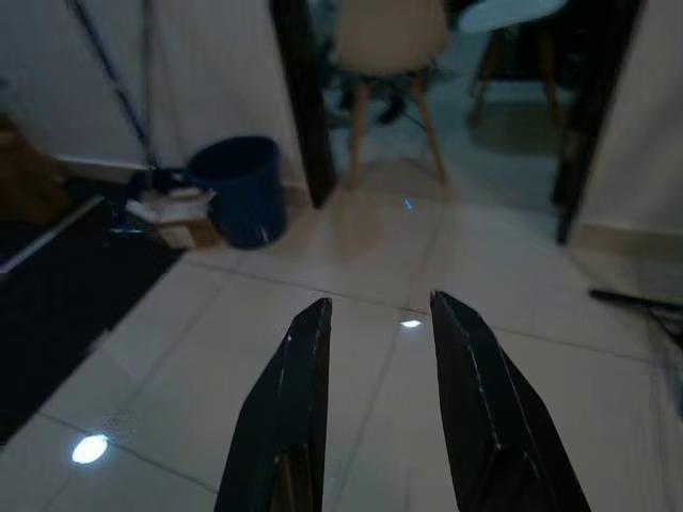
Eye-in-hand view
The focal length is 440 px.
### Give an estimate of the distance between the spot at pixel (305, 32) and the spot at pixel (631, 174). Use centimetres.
86.7

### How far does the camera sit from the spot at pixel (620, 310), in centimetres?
102.0

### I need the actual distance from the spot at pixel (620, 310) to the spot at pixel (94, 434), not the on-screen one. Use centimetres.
120.9

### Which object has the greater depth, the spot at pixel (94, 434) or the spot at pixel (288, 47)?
spot at pixel (288, 47)

